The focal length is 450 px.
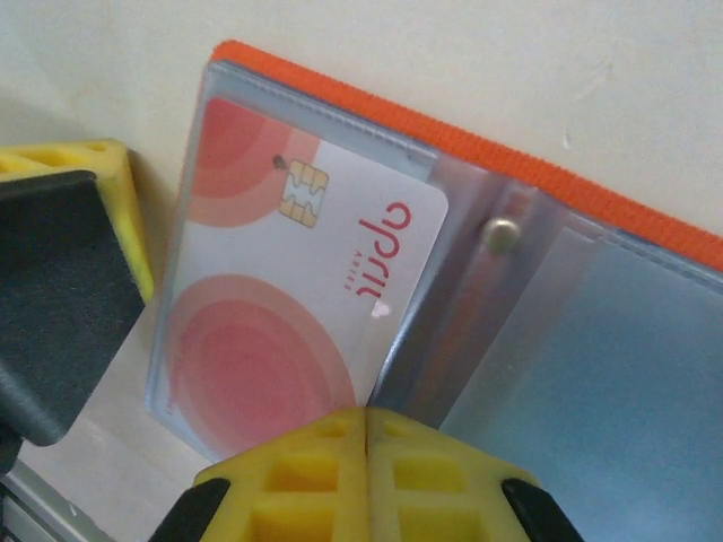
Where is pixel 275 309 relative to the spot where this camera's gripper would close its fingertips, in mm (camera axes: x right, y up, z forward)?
(-19, 25, 0)

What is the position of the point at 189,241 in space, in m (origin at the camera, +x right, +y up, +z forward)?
(-0.039, 0.007, 0.101)

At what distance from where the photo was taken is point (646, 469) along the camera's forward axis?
0.077m

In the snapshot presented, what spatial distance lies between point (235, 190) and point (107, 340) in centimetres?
4.3

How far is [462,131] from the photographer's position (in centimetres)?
8.1

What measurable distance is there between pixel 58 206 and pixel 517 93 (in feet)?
0.269

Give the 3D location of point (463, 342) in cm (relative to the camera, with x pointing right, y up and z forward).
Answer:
(1.9, -1.3, 8.2)

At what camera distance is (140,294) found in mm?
103

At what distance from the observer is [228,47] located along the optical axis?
3.84 inches

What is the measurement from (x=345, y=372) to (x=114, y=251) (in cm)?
5.4

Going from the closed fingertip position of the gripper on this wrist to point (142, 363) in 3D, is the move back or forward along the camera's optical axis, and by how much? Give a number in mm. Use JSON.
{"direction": "forward", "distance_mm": 46}

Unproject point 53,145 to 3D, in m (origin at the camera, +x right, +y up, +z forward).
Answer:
(-0.067, 0.027, 0.096)

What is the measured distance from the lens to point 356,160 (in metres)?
0.079

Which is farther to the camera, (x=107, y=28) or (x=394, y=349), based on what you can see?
(x=107, y=28)

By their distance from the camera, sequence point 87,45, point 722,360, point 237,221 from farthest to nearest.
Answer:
point 87,45 > point 237,221 > point 722,360

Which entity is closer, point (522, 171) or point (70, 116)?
point (522, 171)

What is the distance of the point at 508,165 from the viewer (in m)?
0.077

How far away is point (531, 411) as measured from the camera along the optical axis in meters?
0.082

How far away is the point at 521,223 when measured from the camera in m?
0.075

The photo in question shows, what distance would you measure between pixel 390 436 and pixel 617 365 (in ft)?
0.134

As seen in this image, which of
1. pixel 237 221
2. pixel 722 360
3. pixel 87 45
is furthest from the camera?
pixel 87 45

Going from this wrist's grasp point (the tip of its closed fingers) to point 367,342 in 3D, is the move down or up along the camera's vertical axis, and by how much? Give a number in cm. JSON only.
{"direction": "up", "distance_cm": 2.0}

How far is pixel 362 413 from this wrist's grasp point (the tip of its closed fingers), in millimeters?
9

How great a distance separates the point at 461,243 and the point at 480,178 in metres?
0.011

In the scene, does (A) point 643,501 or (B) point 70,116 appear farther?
(B) point 70,116

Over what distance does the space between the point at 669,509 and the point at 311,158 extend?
0.090 metres

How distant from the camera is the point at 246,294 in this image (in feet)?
0.316
